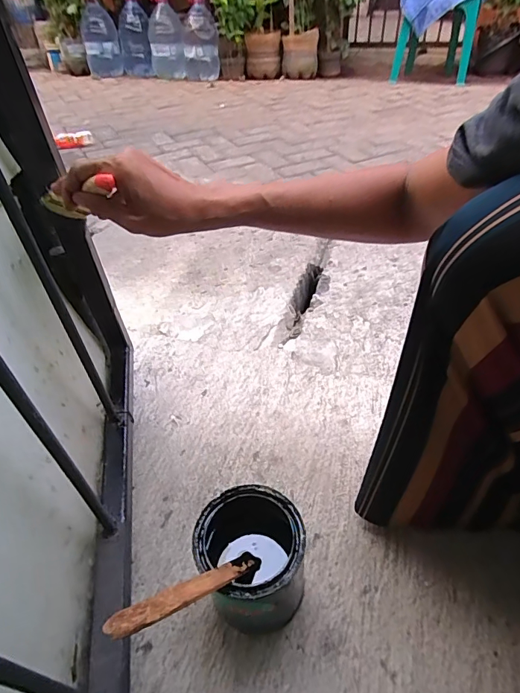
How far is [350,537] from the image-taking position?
1.647ft

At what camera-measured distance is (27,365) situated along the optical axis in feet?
1.414

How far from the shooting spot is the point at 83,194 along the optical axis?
1.269 ft

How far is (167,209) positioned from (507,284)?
0.283 metres

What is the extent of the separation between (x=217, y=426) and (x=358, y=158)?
1584mm

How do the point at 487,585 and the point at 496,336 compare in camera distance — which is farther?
the point at 487,585

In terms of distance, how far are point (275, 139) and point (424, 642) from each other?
6.792ft

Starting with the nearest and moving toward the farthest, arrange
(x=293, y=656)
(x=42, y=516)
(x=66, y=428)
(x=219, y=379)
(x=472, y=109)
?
(x=42, y=516), (x=293, y=656), (x=66, y=428), (x=219, y=379), (x=472, y=109)

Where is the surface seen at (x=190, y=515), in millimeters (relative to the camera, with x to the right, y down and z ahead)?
(-91, 221, 535)

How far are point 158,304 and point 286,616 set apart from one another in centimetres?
62.8

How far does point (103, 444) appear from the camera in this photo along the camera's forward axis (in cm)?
52.8

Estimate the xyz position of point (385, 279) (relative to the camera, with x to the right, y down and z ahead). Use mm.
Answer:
(276, -146, 920)

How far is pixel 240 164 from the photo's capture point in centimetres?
183.8

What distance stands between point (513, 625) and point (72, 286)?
0.666 meters

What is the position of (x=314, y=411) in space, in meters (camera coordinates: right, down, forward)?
(0.085, 0.102, 0.651)

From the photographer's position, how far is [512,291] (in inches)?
9.95

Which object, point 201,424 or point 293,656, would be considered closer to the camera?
point 293,656

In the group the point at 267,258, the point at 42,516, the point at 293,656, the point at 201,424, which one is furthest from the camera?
the point at 267,258

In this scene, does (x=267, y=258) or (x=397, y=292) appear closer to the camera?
(x=397, y=292)

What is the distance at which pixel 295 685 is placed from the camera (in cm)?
39.8

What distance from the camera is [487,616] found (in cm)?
43.3

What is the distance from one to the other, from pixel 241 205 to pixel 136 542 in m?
0.419

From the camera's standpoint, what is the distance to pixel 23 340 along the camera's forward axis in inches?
17.07
